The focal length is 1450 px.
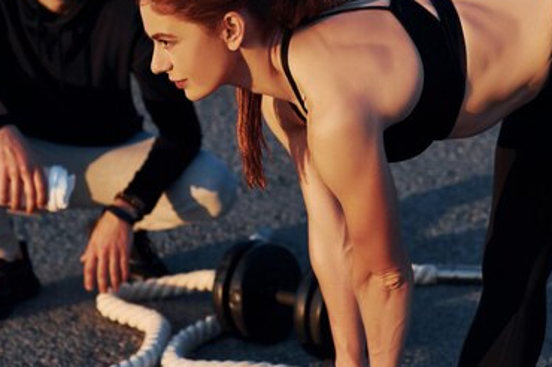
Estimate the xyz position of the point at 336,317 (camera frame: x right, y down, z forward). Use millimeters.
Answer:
(148, 326, 3559)

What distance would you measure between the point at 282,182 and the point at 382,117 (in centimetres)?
316

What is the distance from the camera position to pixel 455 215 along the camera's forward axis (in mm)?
5837

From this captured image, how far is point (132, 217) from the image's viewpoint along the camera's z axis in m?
4.75

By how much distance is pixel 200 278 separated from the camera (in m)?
5.09

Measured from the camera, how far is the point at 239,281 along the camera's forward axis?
4629 millimetres

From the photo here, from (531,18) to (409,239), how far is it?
2.38 m

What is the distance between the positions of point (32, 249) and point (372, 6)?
2.77 metres

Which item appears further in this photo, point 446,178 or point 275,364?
point 446,178

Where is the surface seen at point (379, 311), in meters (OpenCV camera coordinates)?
(0.23, 0.29, 3.29)

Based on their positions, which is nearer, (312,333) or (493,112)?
(493,112)

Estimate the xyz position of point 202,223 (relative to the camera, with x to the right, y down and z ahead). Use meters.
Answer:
(-0.29, 0.16, 5.81)

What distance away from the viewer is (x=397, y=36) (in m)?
3.18

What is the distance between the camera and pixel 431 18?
3228mm

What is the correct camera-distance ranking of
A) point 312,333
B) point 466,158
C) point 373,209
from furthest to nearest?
point 466,158
point 312,333
point 373,209

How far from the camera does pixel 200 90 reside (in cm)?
321

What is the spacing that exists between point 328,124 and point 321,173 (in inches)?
5.0

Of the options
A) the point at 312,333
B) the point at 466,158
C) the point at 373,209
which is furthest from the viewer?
the point at 466,158

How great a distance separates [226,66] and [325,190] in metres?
0.48

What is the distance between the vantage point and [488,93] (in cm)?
327

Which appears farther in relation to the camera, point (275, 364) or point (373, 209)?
point (275, 364)

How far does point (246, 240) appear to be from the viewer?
4806 mm

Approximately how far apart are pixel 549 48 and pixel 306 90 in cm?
60
